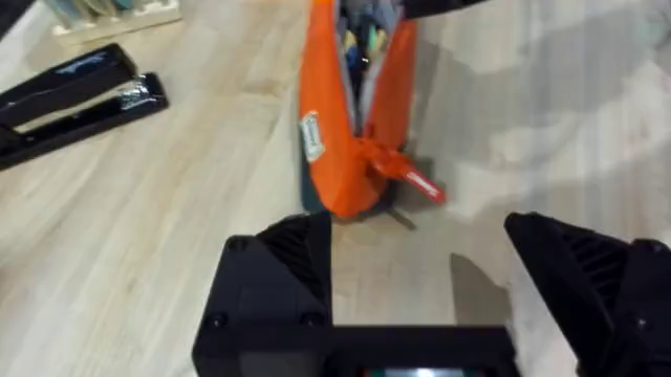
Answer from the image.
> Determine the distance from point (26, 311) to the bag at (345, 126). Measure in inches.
10.8 inches.
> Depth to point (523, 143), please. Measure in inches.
13.7 inches.
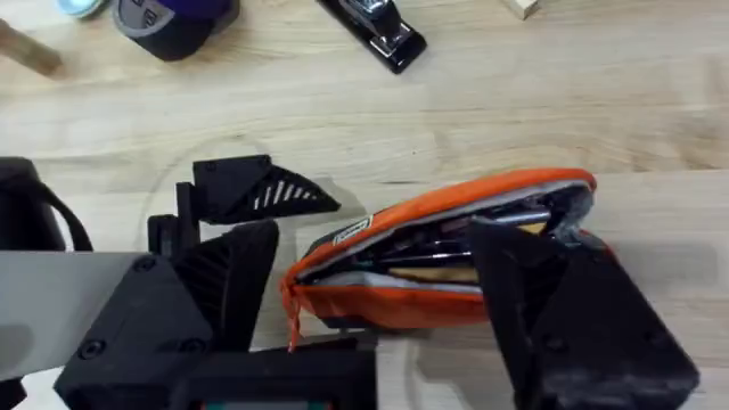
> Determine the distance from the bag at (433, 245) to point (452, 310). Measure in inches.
2.1 inches.
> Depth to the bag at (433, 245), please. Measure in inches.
11.9 inches.
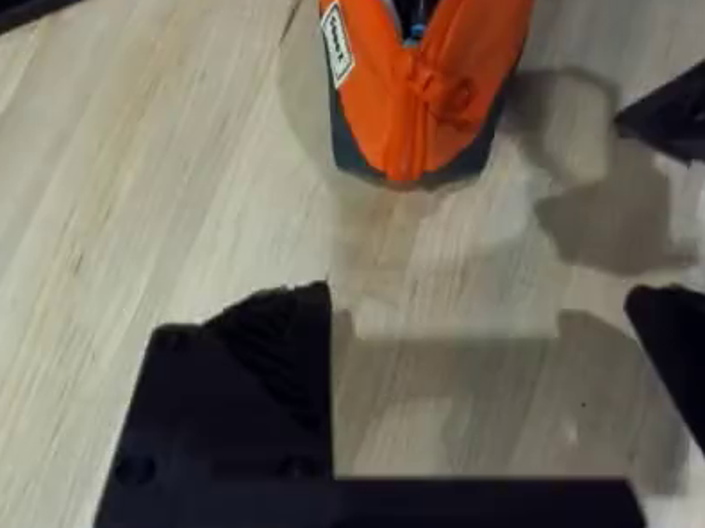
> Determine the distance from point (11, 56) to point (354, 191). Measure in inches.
8.7 inches.
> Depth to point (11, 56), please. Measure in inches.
14.6 inches.
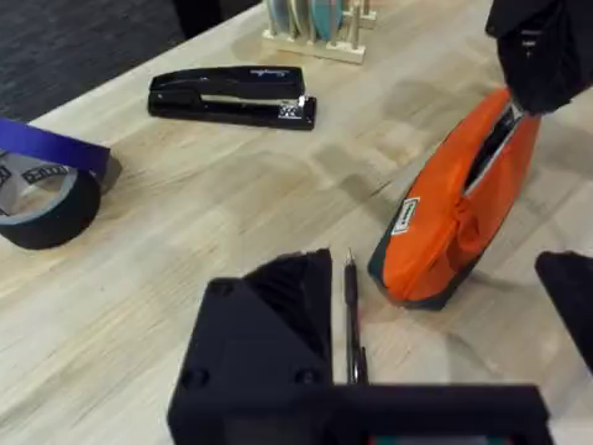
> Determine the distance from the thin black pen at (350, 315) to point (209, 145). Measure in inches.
9.5 inches.
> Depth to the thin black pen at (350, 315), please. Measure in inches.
15.2 inches.
